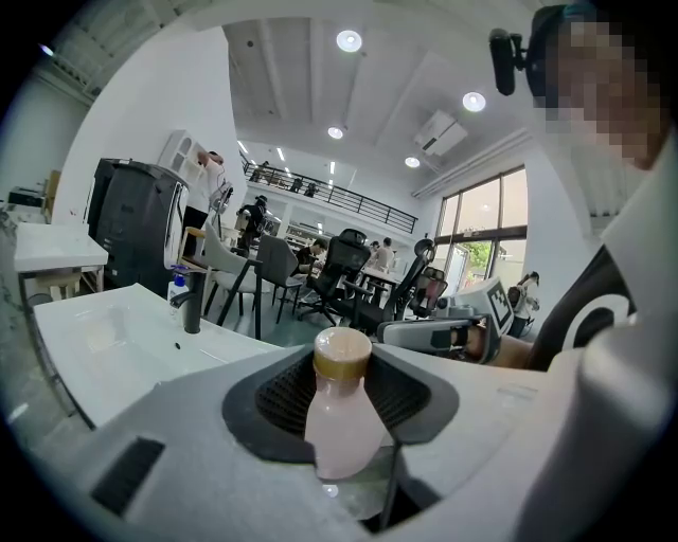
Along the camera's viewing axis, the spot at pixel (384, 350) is 0.3 feet out.
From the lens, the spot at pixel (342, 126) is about 16.0 feet away.
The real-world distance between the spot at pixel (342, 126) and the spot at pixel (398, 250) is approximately 18.6 feet.
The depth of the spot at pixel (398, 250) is 23.0 feet.
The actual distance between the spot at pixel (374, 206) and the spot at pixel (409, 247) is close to 7.6 feet.
